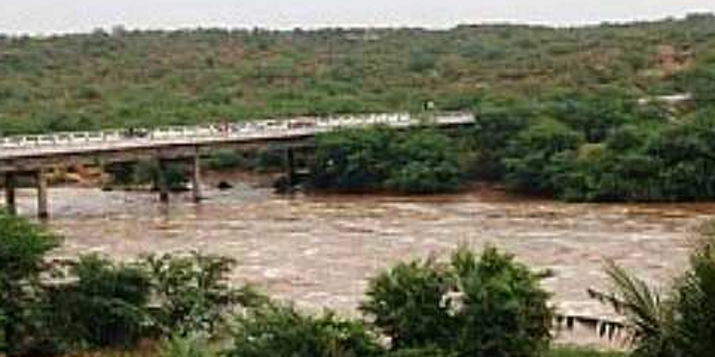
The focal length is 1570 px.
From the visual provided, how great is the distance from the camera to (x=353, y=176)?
61.6 m

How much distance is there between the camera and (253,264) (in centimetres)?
3940

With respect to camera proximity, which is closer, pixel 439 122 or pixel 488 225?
pixel 488 225

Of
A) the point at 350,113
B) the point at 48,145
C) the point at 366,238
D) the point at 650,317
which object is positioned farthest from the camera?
the point at 350,113

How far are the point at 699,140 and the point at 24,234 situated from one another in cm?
3200

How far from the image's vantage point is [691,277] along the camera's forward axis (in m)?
6.26

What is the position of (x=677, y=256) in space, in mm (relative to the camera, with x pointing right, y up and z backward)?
(7749, -1893, -38247)

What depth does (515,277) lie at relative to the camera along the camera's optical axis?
77.2ft

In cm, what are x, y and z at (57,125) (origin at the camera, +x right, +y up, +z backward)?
(-1498, 263, -7822)

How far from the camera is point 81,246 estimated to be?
43.8 metres

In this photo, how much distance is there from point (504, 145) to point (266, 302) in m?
37.6

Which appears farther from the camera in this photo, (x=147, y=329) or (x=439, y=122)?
(x=439, y=122)

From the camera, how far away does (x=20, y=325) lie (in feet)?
89.2

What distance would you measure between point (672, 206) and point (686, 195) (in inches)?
69.1

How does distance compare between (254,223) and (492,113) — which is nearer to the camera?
(254,223)

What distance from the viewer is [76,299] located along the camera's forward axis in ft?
91.7

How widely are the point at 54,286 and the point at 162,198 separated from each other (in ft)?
102

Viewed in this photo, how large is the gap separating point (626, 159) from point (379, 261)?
726 inches

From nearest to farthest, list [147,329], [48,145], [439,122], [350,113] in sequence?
[147,329], [48,145], [439,122], [350,113]

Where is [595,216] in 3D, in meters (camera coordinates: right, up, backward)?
(7.56, -1.20, -50.09)

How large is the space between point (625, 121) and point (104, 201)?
2074 centimetres

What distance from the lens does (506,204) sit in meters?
55.6

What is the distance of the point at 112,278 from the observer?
28.0 meters
